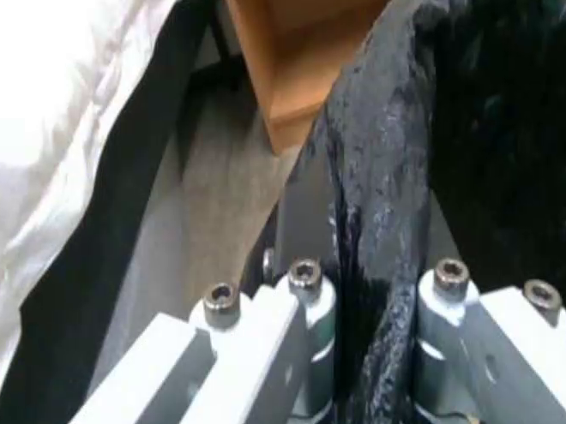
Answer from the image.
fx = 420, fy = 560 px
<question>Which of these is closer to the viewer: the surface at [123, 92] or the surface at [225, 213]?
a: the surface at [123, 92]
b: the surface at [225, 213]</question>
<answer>a: the surface at [123, 92]</answer>
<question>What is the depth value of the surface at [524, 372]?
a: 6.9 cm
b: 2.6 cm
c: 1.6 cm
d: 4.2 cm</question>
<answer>a: 6.9 cm</answer>
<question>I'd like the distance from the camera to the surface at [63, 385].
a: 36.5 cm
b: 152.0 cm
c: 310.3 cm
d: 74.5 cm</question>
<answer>a: 36.5 cm</answer>
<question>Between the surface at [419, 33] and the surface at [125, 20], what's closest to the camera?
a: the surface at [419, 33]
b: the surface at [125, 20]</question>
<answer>a: the surface at [419, 33]</answer>
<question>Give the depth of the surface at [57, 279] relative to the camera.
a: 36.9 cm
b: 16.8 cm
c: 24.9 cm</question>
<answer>a: 36.9 cm</answer>
